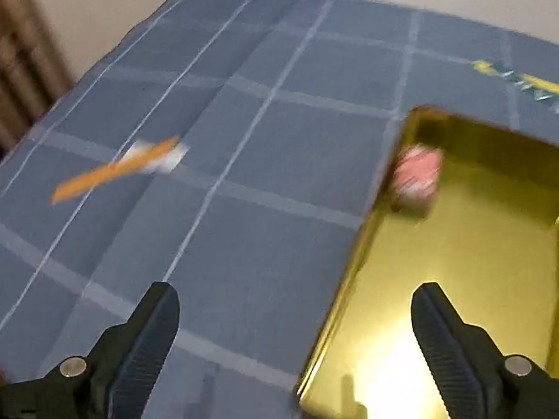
At full length, the pink snack packet measures close to 54 mm.
The Euclidean distance from the pink snack packet at (417, 170) to the shiny gold tray at (517, 263) measures 105 mm.
The z-distance from the camera to the shiny gold tray is 248 mm.
